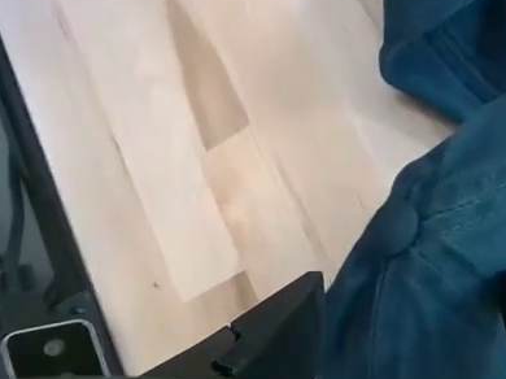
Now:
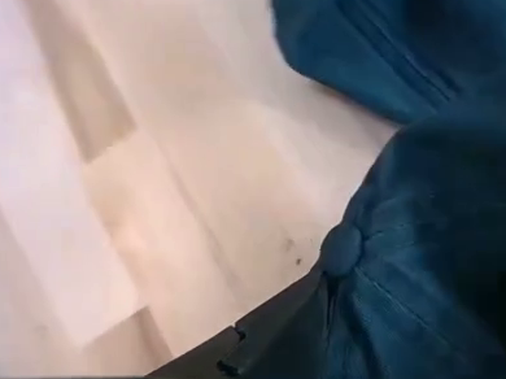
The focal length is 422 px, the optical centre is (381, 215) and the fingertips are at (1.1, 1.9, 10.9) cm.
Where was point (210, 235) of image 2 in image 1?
[304, 213]
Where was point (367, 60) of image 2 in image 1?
[445, 78]
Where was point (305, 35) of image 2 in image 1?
[397, 59]
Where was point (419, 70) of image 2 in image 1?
[488, 88]
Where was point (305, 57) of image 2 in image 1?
[396, 75]
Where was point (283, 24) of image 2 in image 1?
[385, 49]
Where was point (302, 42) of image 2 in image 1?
[395, 63]
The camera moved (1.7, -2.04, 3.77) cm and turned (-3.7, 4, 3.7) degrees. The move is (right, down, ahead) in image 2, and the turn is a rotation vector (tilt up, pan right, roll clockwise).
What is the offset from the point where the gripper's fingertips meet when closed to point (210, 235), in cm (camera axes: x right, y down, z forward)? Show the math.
In image 1: (304, 213)
Lens distortion: small
Corrected for the turn = (304, 213) rotated by (3.7, -4, -3.7) degrees = (272, 191)
Shift in x = 272 - 210 = 62 px
Pixels from centre = 272 - 381 = -109 px
Depth = (focal length × move right - pixels from centre × move ahead) / shift = (422 × 1.7 - (-109) × 3.77) / 62 = (717.4 - (-410.93)) / 62 = 1128.33 / 62 = 18.2 cm
Right of the camera = (x - centre x) × depth / focal length = (210 - 381) × 18.2 / 422 = -7.4 cm
Down from the camera = (y - centre y) × depth / focal length = (235 - 215) × 18.2 / 422 = 0.9 cm
Offset = (right, down, depth) - fingertips = (-7.4, 0.9, 18.2) - (1.1, 1.9, 10.9) = (-8.5, -1.0, 7.3) cm
Between the fingers? no
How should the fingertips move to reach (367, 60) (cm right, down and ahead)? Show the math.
In image 1: (445, 78)
Lens distortion: small
Corrected for the turn = (445, 78) rotated by (3.7, -4, -3.7) degrees = (406, 45)
Shift in x = 406 - 367 = 39 px
Pixels from centre = 406 - 381 = 25 px
Depth = (focal length × move right - pixels from centre × move ahead) / shift = (422 × 1.7 - 25 × 3.77) / 39 = (717.4 - 94.25) / 39 = 623.15 / 39 = 16.0 cm
Right of the camera = (x - centre x) × depth / focal length = (367 - 381) × 16.0 / 422 = -0.5 cm
Down from the camera = (y - centre y) × depth / focal length = (60 - 215) × 16.0 / 422 = -5.9 cm
Offset = (right, down, depth) - fingertips = (-0.5, -5.9, 16.0) - (1.1, 1.9, 10.9) = (-1.6, -7.8, 5.1) cm
Between the fingers? no
